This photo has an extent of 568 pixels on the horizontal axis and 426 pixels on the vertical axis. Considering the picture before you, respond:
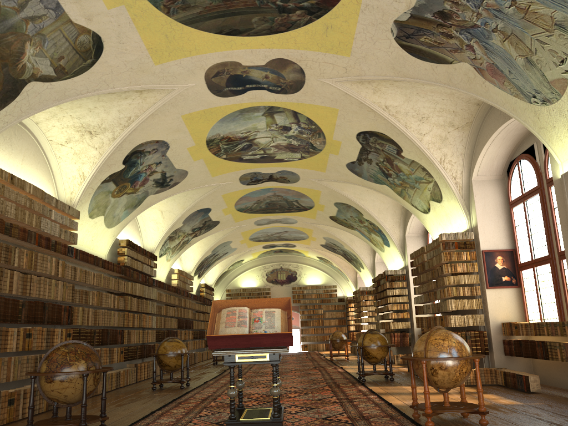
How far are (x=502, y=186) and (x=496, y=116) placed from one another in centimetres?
240

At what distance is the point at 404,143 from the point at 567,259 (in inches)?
224

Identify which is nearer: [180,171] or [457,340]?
[457,340]

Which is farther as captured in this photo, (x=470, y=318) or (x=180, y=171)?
(x=180, y=171)

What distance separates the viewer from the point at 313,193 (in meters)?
21.4

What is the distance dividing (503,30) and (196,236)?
1877 centimetres

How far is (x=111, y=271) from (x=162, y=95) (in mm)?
6398

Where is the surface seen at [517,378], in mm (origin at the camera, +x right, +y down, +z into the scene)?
(5061, 3359, 10647)

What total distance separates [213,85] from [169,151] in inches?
138

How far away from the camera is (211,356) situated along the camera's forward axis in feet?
103

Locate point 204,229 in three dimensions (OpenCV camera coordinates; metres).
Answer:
(-3.93, 0.32, 24.48)

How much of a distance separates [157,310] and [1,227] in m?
11.6

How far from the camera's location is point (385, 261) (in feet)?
79.0

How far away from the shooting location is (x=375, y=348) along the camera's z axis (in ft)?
45.3

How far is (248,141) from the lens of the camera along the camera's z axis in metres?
15.8

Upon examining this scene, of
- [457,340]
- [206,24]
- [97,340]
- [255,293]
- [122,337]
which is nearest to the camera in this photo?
[457,340]

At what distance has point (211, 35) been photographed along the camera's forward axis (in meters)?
10.1

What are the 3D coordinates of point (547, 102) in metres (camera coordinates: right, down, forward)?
(4.49, -2.05, 8.39)

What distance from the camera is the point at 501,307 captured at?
40.9ft

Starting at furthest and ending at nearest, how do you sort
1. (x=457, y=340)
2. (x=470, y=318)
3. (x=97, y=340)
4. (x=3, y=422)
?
(x=97, y=340) → (x=470, y=318) → (x=3, y=422) → (x=457, y=340)

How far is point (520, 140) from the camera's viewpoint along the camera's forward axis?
1208 centimetres

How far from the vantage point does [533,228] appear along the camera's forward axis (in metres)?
11.8

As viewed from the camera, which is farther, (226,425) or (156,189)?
(156,189)
